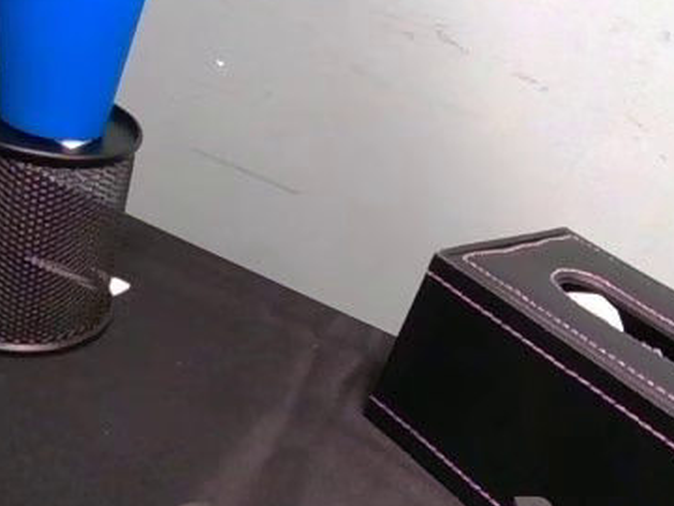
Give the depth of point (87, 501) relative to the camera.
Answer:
260 mm
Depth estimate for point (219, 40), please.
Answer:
694 mm
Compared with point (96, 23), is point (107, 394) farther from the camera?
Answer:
yes
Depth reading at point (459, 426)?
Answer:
326 mm
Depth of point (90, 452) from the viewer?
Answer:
282 mm
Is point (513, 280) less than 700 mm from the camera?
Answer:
yes
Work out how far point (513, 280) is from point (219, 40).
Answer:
463 mm
